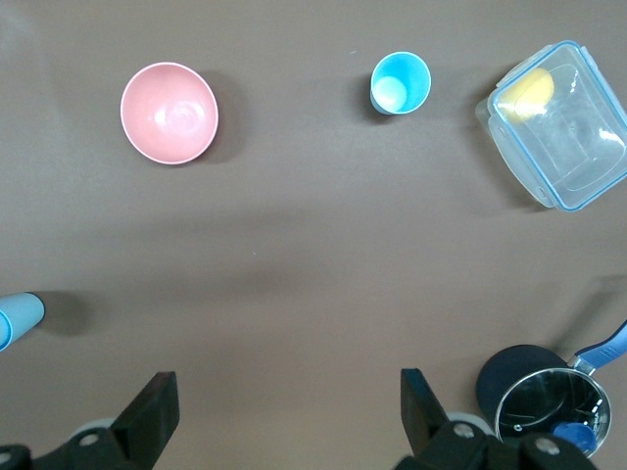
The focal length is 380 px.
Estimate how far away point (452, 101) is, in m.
0.562
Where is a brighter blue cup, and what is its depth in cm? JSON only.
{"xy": [402, 77], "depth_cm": 54.1}
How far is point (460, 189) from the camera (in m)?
0.584
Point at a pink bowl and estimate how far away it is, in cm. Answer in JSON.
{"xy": [168, 108], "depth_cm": 55.3}
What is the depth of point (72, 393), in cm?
64.9
